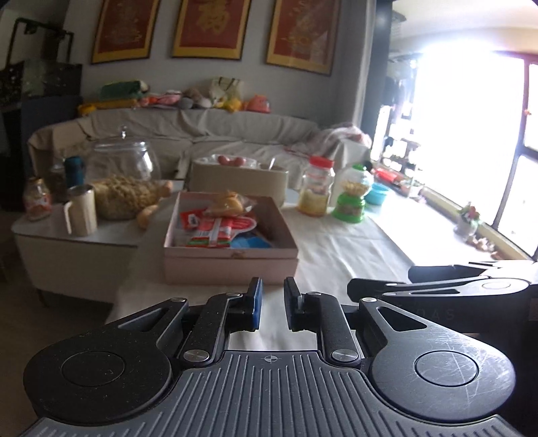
<question>Please tell me the depth of the pink box as seen from the camera.</question>
<answer>34.7 cm</answer>
<question>Check whether the width of the red-lidded jar located at 318,178 is under 13 cm. Return a boolean.</question>
<answer>True</answer>
<question>How long is the red-lidded jar located at 318,178 from one end to the other?</question>
<answer>15.5 cm</answer>
<question>Say the depth of the red-lidded jar located at 318,178.</question>
<answer>62.4 cm</answer>
